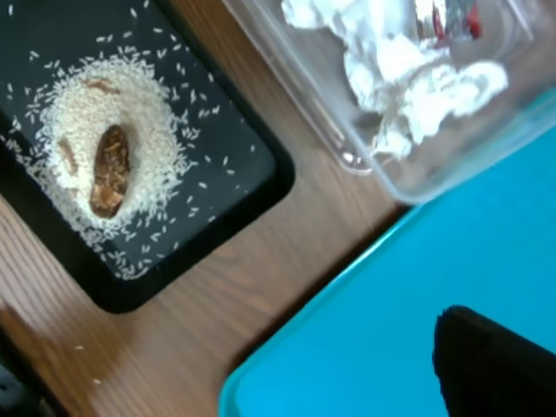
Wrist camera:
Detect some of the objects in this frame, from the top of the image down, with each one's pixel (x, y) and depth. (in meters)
1. white rice pile: [122, 88], 0.364 m
2. brown date: [111, 173], 0.355 m

